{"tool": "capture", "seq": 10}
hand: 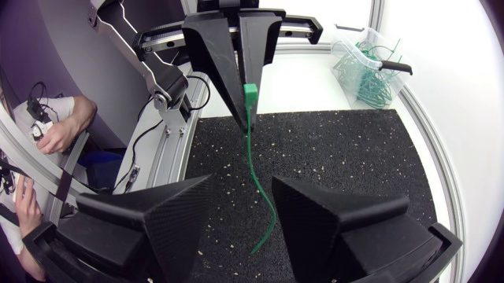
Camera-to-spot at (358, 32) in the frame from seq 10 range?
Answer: I'd say 459 millimetres.
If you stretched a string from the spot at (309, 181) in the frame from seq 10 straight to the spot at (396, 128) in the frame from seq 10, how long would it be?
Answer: Roughly 311 millimetres.
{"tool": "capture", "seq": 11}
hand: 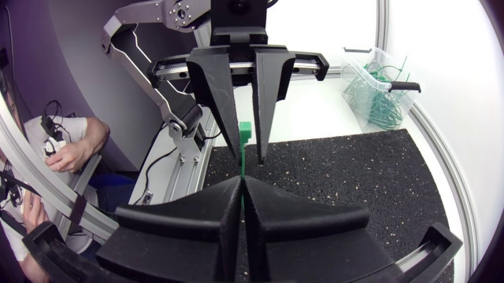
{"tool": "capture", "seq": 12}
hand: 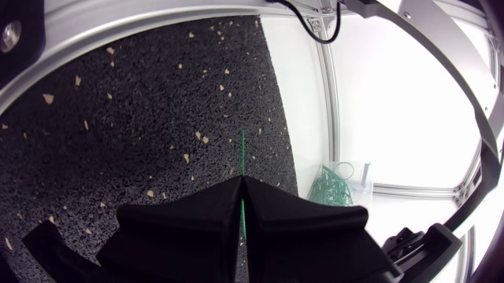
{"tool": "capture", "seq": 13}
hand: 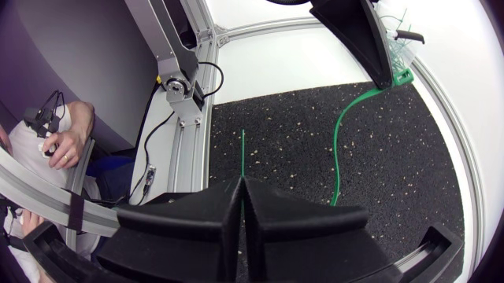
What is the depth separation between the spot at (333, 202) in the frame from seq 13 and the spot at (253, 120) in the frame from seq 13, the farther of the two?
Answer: by 127 millimetres
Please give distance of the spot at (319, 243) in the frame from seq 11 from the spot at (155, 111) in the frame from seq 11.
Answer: About 1906 millimetres apart.
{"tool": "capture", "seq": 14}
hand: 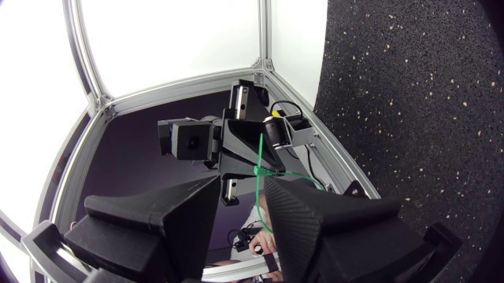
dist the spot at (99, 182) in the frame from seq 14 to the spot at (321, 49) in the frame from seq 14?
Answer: The distance is about 2061 millimetres.
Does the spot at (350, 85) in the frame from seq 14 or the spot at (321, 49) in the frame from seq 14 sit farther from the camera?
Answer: Probably the spot at (321, 49) in the frame from seq 14.
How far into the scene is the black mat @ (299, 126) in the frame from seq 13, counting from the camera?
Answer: Roughly 355 millimetres from the viewpoint.
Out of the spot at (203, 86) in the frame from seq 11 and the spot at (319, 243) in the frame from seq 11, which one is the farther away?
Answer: the spot at (203, 86) in the frame from seq 11
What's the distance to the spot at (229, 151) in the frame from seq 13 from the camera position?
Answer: 361 millimetres.
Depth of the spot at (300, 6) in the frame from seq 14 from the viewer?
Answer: 386 millimetres from the camera.
